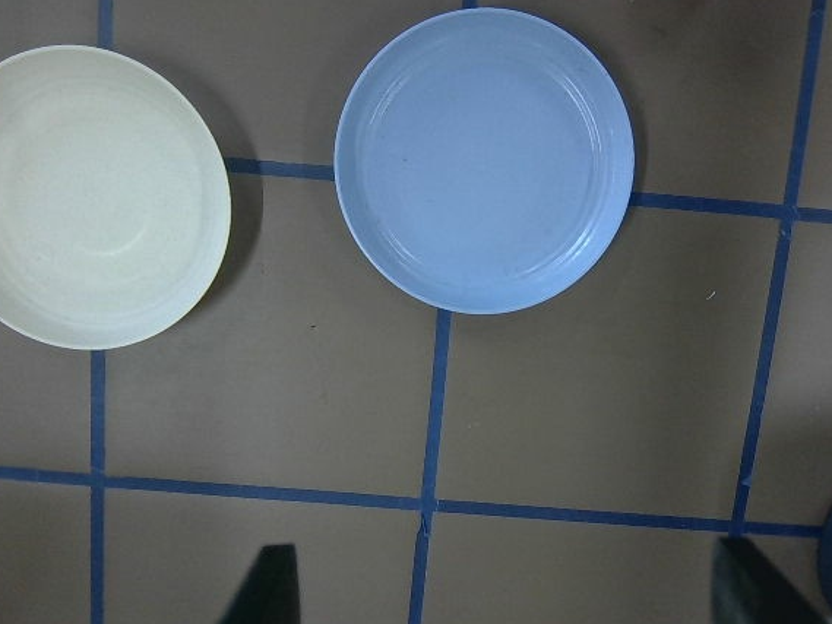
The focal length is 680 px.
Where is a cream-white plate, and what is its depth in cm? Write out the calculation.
Pixel: (88, 196)
Edge pixels: (106, 50), (106, 349)
Size in pixels = 349 - 50 = 299 px
Actual size ≈ 20.0 cm
Depth = focal length * actual size / size in pixels = 680 * 20.0 / 299 = 45.5 cm
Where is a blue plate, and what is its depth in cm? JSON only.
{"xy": [484, 160], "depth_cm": 47.5}
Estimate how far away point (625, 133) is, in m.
0.460
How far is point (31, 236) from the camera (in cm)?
47.6
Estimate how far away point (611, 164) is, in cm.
46.8
